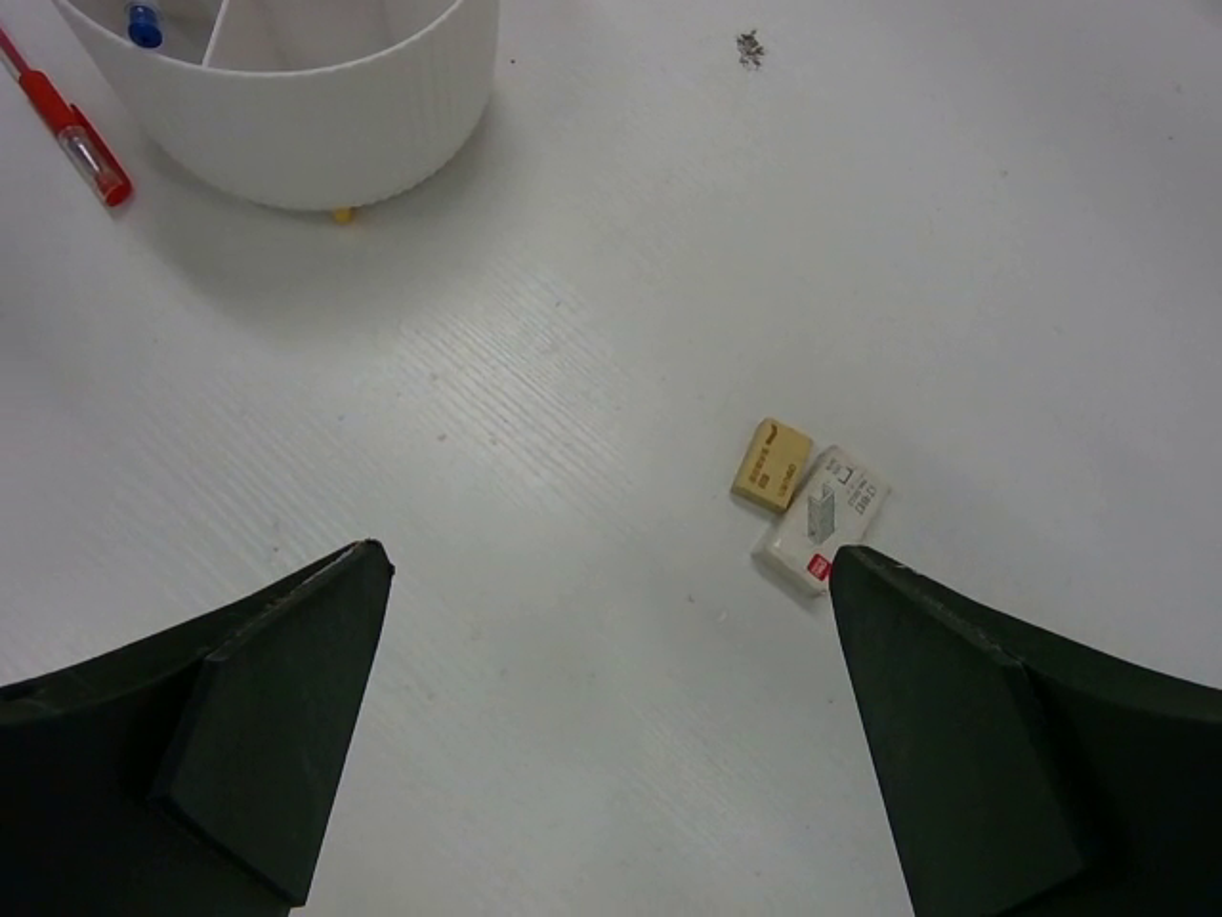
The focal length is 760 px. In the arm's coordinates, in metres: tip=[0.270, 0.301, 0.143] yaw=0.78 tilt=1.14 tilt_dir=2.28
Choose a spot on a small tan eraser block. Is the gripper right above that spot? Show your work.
Small tan eraser block: at (770, 472)
Going straight down, the gripper lands at: (551, 612)
Offset right in the picture: about 0.085 m
Offset up in the picture: about 0.054 m
Picture right, in the arm's axes = (cos(yaw), sin(yaw)) = (cos(0.78), sin(0.78)) = (0.711, 0.703)
Picture up, in the arm's axes = (-sin(yaw), cos(yaw)) = (-0.703, 0.711)
Move = offset right * picture right + offset up * picture up = 0.085 * (0.711, 0.703) + 0.054 * (-0.703, 0.711) = (0.022, 0.098) m
Goal = tip + move = (0.270, 0.301) + (0.022, 0.098) = (0.292, 0.399) m
Length of the move = sqrt(0.022^2 + 0.098^2) = 0.100 m
Lined up (within 0.02 m)? 0.100 >= 0.02, so no
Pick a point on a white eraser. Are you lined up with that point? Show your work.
White eraser: at (829, 516)
Going straight down, the gripper lands at: (551, 612)
Offset right in the picture: about 0.107 m
Offset up in the picture: about 0.037 m
Picture right, in the arm's axes = (cos(yaw), sin(yaw)) = (cos(0.78), sin(0.78)) = (0.711, 0.703)
Picture up, in the arm's axes = (-sin(yaw), cos(yaw)) = (-0.703, 0.711)
Move = offset right * picture right + offset up * picture up = 0.107 * (0.711, 0.703) + 0.037 * (-0.703, 0.711) = (0.050, 0.102) m
Goal = tip + move = (0.270, 0.301) + (0.050, 0.102) = (0.320, 0.403) m
Length of the move = sqrt(0.050^2 + 0.102^2) = 0.114 m
Lined up (within 0.02 m)? 0.114 >= 0.02, so no
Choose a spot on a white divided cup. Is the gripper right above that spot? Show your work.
White divided cup: at (298, 104)
Going straight down, the gripper lands at: (551, 612)
Offset right in the picture: about -0.088 m
Offset up in the picture: about 0.147 m
Picture right, in the arm's axes = (cos(yaw), sin(yaw)) = (cos(0.78), sin(0.78)) = (0.711, 0.703)
Picture up, in the arm's axes = (-sin(yaw), cos(yaw)) = (-0.703, 0.711)
Move = offset right * picture right + offset up * picture up = -0.088 * (0.711, 0.703) + 0.147 * (-0.703, 0.711) = (-0.166, 0.043) m
Goal = tip + move = (0.270, 0.301) + (-0.166, 0.043) = (0.104, 0.344) m
Length of the move = sqrt((-0.166)^2 + 0.043^2) = 0.171 m
Lined up (within 0.02 m)? 0.171 >= 0.02, so no
